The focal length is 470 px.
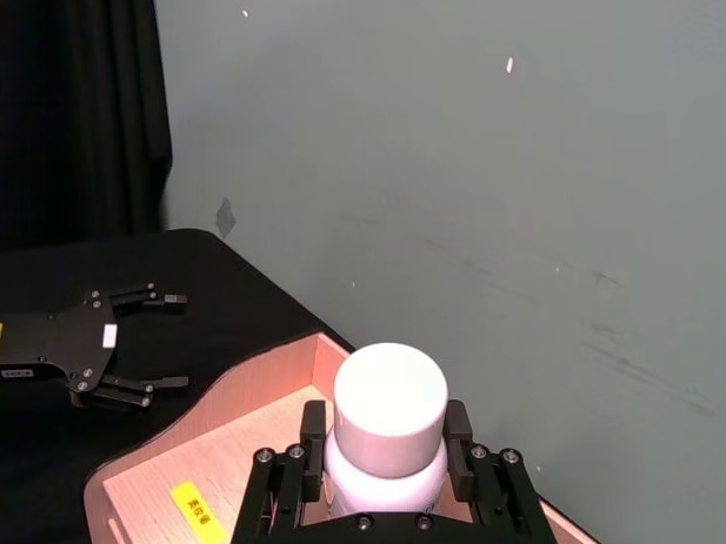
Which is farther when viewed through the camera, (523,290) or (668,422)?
(523,290)

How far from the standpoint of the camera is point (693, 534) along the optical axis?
0.36 m

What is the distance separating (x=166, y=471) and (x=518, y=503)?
0.26 metres

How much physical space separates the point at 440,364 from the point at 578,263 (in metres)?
0.20

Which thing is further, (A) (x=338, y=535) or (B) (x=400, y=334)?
(B) (x=400, y=334)

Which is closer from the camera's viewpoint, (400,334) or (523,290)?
(523,290)

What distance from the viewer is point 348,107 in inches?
21.16

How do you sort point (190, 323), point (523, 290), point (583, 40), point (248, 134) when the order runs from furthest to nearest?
1. point (248, 134)
2. point (190, 323)
3. point (523, 290)
4. point (583, 40)

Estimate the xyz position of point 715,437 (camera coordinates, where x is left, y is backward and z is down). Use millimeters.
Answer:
(-257, -334, 121)

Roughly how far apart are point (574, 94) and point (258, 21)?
18.12 inches

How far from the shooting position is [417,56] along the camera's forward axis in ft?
1.48

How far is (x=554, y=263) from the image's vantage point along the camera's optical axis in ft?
1.30

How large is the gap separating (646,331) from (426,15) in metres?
0.34

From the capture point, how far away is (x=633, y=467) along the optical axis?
1.257ft

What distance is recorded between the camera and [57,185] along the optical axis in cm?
89.4

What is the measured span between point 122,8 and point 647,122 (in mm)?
866

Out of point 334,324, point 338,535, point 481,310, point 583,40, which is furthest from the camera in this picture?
point 334,324

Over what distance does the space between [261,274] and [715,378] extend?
23.80 inches

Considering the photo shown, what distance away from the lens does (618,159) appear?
34.1cm

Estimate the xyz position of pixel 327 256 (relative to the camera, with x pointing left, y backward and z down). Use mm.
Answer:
(48, -631, -21)

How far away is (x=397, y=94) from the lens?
1.574ft

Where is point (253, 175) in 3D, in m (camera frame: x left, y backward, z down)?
(0.172, -0.728, -0.152)

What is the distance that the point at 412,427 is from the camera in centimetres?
12.4
